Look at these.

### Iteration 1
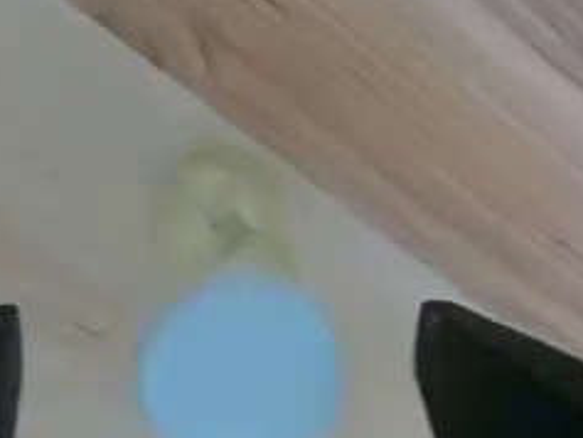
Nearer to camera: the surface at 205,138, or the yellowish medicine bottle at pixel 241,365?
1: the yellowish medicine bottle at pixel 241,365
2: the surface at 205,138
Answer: 1
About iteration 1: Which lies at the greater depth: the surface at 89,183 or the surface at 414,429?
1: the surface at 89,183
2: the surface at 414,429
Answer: 2
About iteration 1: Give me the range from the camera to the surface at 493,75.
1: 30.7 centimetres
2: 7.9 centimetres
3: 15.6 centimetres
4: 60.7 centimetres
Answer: 3

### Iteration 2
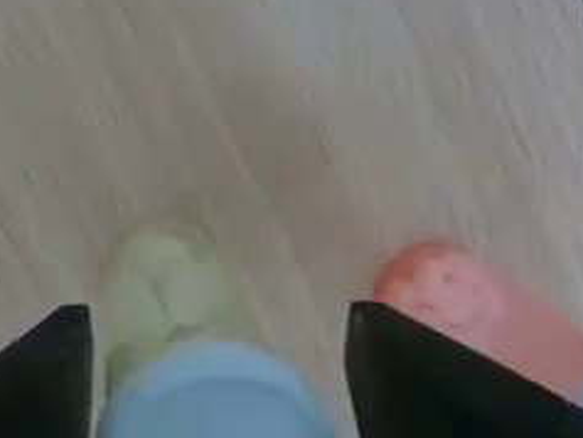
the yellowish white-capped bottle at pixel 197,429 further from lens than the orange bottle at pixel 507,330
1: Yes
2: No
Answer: 2

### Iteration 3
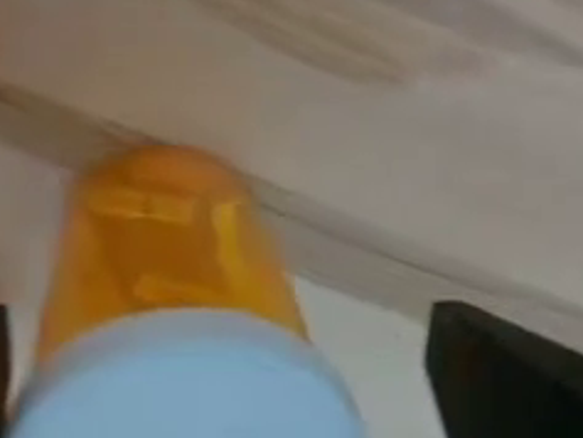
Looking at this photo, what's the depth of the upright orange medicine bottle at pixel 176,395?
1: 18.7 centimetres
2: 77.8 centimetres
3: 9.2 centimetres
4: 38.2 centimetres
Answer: 3
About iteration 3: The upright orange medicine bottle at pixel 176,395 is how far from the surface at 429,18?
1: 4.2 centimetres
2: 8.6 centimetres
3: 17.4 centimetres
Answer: 2
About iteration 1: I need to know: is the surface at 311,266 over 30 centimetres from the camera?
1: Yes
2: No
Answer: 2
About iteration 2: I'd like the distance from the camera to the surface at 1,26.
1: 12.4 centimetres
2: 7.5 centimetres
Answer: 1
